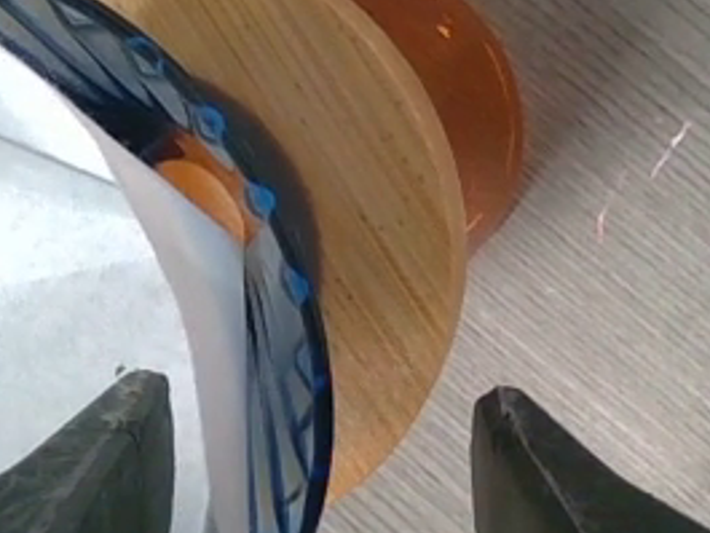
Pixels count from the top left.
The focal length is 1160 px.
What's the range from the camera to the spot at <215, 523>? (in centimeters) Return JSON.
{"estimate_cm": 13.2}
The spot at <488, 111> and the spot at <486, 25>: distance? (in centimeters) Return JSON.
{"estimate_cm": 2.2}
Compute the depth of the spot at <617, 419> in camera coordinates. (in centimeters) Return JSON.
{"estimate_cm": 31.7}
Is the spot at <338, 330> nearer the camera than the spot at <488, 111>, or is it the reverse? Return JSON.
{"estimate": "spot at <338, 330>"}
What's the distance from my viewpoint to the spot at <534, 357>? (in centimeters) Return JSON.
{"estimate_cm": 31.9}
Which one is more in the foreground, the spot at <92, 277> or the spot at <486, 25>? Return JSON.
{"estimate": "spot at <92, 277>"}
